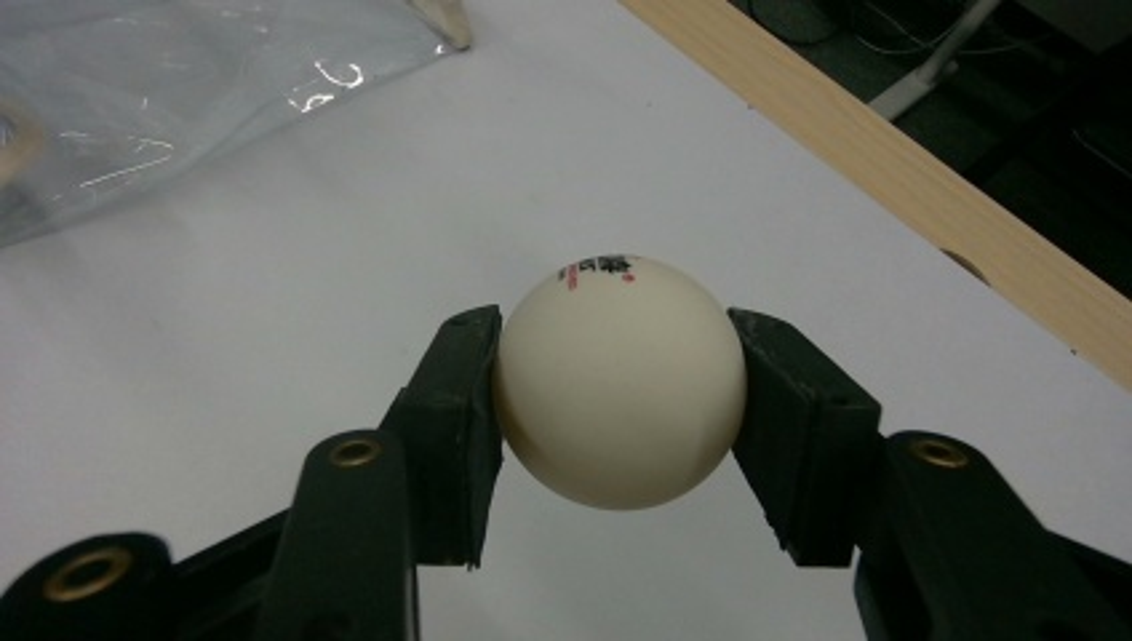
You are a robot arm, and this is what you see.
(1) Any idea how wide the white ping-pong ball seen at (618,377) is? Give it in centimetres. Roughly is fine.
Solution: 4 cm
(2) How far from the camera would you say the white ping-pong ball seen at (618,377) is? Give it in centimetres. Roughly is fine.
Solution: 8 cm
